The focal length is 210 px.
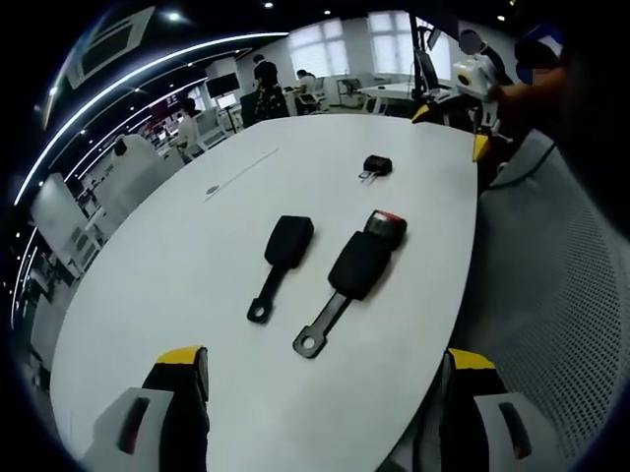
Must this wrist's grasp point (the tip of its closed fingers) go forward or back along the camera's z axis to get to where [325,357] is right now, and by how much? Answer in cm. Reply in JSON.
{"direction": "forward", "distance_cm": 7.1}

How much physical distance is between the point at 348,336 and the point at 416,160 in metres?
0.386

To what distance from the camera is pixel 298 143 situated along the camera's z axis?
570 mm

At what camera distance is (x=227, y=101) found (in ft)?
8.159

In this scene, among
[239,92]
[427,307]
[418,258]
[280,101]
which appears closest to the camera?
[427,307]

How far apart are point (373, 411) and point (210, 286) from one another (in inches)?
10.40

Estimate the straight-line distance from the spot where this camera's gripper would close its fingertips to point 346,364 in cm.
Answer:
8.4

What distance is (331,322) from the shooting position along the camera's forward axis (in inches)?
8.21

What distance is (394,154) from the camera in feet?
1.389

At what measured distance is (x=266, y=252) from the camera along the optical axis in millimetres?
263

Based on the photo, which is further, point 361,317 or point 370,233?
point 370,233

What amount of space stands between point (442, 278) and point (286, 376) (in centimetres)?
20.2

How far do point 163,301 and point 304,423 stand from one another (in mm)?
289

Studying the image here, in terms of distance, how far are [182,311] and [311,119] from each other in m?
0.831

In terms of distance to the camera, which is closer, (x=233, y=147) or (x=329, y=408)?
(x=329, y=408)

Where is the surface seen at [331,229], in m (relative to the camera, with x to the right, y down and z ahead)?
(0.011, -0.028, 0.300)

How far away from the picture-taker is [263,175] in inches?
18.20

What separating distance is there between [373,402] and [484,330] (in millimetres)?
137

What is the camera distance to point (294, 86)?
328.4 centimetres

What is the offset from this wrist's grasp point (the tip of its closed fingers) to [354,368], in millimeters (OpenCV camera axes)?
(26, 55, 59)

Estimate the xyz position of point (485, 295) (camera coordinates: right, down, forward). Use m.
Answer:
(0.189, 0.054, 0.185)

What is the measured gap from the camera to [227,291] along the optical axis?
260 millimetres

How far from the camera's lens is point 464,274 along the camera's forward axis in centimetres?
21.1

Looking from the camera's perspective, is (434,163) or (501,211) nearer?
(501,211)

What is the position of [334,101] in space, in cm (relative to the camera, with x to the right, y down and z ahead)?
(21.0, -302.8, 350.8)

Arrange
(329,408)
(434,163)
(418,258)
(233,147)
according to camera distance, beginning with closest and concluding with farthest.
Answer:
1. (329,408)
2. (418,258)
3. (434,163)
4. (233,147)

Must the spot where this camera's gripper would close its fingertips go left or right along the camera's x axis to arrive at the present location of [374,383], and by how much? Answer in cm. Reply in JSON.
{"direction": "right", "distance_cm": 4.3}
